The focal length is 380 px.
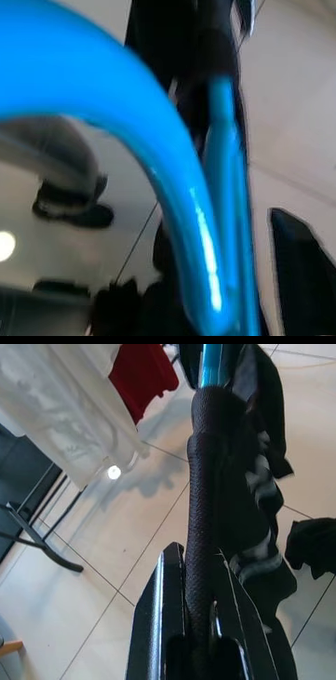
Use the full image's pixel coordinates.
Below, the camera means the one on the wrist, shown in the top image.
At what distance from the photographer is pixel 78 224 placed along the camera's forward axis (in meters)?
0.893

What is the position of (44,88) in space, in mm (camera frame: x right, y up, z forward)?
(-26, 17, 84)

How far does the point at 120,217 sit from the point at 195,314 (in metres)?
0.865

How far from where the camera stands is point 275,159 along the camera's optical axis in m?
0.981

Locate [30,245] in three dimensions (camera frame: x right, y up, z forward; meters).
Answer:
(-0.303, -0.172, 0.888)

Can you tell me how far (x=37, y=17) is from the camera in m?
0.082

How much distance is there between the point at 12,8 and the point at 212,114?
4.7 cm

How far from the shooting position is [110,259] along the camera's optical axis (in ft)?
2.904

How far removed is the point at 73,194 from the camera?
0.583m

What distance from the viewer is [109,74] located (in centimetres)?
8.6

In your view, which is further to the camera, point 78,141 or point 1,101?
point 78,141

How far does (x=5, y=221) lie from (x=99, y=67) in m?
0.899

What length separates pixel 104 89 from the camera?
8.6 cm

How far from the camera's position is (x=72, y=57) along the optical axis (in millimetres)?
84

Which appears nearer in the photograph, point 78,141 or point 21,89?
point 21,89

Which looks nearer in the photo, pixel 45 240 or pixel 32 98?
pixel 32 98
